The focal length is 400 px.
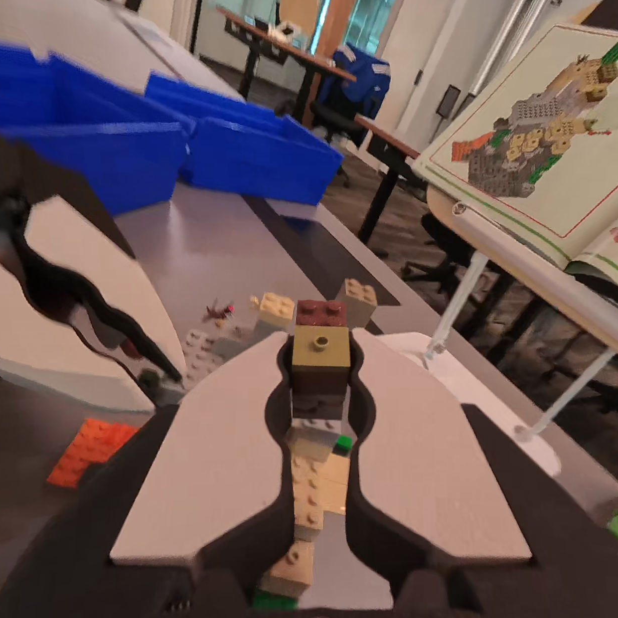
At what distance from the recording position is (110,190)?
46.7cm

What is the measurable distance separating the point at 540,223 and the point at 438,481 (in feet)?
1.06

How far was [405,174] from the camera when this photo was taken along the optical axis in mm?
2202

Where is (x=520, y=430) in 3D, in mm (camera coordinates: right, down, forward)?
(210, 124, 379)

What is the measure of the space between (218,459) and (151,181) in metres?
0.51

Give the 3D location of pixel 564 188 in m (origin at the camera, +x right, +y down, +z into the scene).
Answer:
(0.205, -0.092, 0.332)

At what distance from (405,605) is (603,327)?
31.2cm

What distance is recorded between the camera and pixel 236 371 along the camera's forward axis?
105 millimetres

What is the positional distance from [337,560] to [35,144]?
0.39 metres

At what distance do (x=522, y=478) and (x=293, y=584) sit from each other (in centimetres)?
10.4

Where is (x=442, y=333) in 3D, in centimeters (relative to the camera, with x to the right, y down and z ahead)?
(15.5, 3.3, 46.1)

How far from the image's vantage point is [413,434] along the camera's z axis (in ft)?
0.27

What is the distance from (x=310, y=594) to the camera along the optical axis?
209 millimetres

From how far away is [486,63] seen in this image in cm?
478.2

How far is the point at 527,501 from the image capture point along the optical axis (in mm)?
66

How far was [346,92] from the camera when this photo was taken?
402.7 centimetres

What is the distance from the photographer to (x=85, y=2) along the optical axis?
55.35 inches
